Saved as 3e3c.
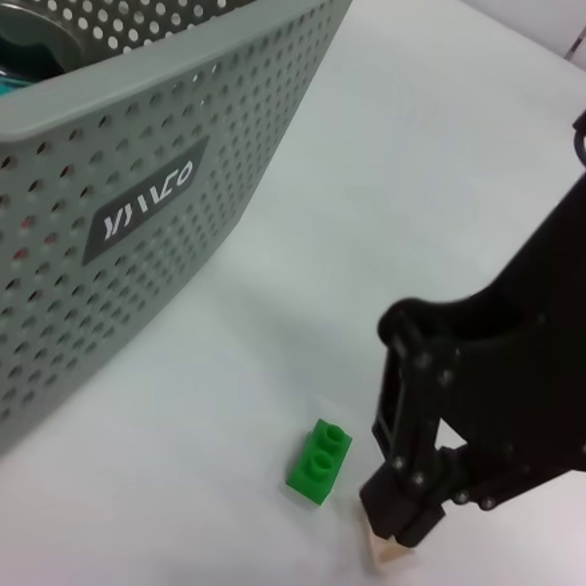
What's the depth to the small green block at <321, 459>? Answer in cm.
30.8
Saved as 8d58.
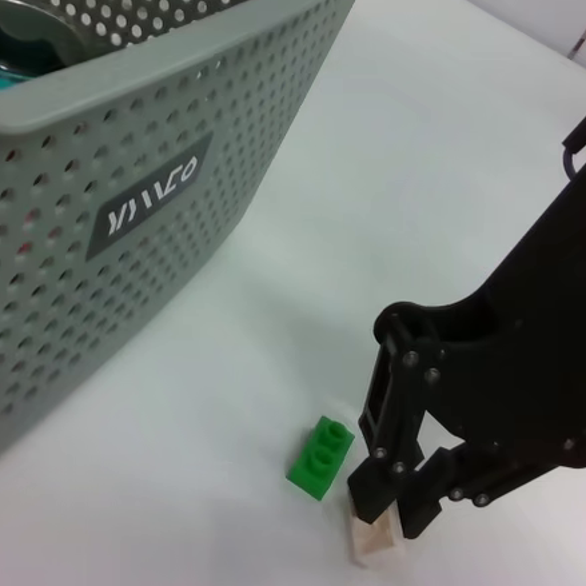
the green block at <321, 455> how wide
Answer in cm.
1.6
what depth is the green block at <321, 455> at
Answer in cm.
30.7
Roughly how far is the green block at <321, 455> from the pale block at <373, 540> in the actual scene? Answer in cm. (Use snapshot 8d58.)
3.5
